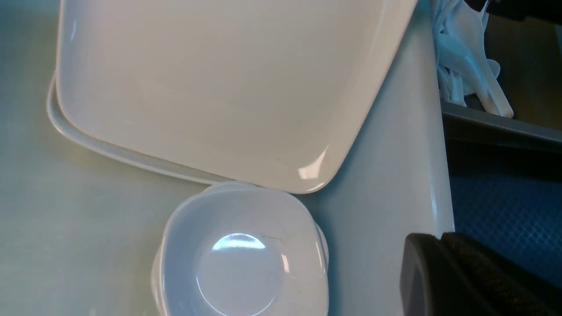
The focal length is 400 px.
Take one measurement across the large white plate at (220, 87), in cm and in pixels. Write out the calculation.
Real span ~ 27.8 cm
Edges: (48, 96), (375, 96)
Span in the image = 375 - 48 = 327 px
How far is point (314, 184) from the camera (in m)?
0.38
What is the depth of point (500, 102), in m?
0.47
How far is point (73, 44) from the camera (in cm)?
34.9
